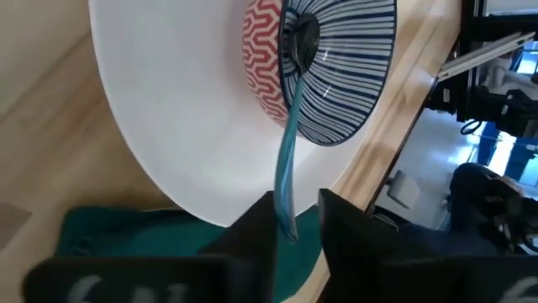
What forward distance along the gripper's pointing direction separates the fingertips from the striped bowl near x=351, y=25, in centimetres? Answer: The forward offset of the striped bowl near x=351, y=25 from the gripper's fingertips along the gripper's pointing direction is 12.0 centimetres.
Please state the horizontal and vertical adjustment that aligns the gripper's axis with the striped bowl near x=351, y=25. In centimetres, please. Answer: To line the gripper up with the striped bowl near x=351, y=25 in its own frame, it should move 4.7 centimetres right and 7.6 centimetres up.
